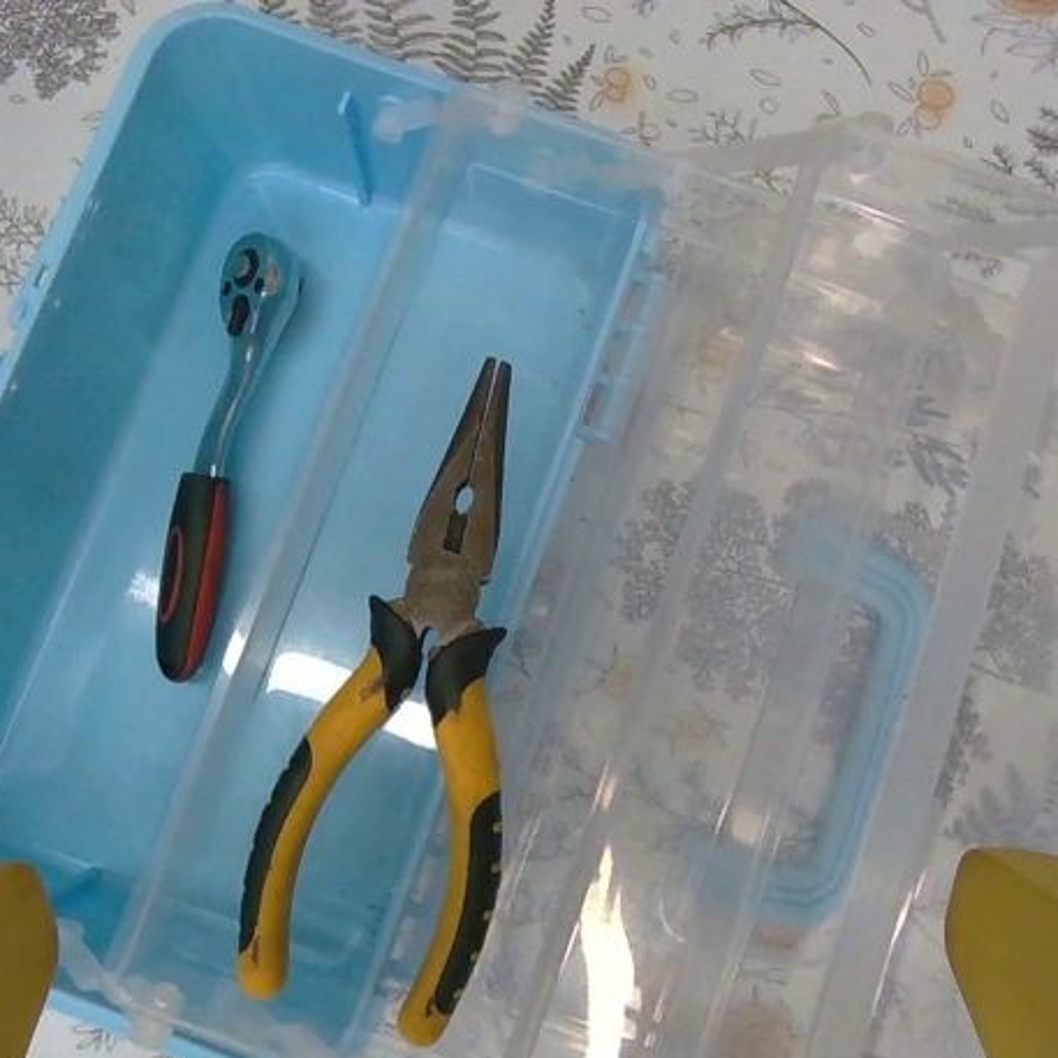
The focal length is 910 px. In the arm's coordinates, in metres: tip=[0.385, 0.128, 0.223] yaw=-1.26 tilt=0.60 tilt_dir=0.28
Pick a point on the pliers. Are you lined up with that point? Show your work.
Pliers: pixel (454, 533)
Where the gripper would land if lowered vertically: (486, 790)
Offset right in the image: about -0.006 m
Offset up in the image: about 0.062 m
Image right, in the arm's axes = (cos(yaw), sin(yaw)) = (cos(-1.26), sin(-1.26)) = (0.306, -0.952)
Image up, in the arm's axes = (-sin(yaw), cos(yaw)) = (0.952, 0.306)
Move = offset right * image right + offset up * image up = -0.006 * (0.306, -0.952) + 0.062 * (0.952, 0.306) = (0.057, 0.025) m
New position = tip + move = (0.385, 0.128) + (0.057, 0.025) = (0.442, 0.153) m
Length of the move = sqrt(0.057^2 + 0.025^2) = 0.062 m
Lined up (within 0.02 m)? 0.062 >= 0.02, so no
